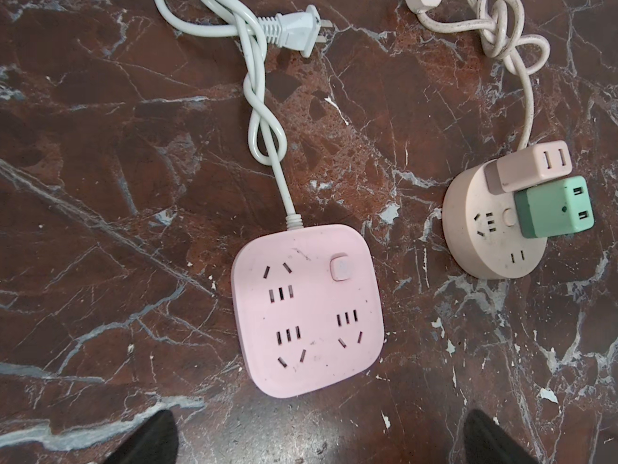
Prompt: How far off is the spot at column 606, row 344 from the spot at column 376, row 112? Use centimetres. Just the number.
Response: 36.0

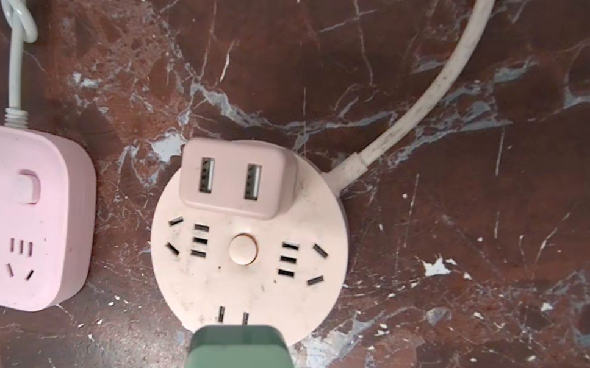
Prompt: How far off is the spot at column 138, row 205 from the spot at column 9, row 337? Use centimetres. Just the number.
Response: 13.4

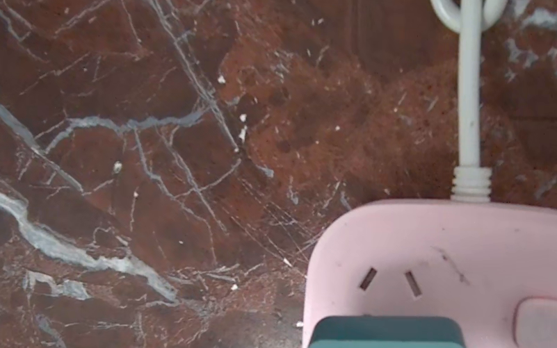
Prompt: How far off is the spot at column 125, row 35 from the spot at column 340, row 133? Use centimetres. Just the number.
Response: 9.6

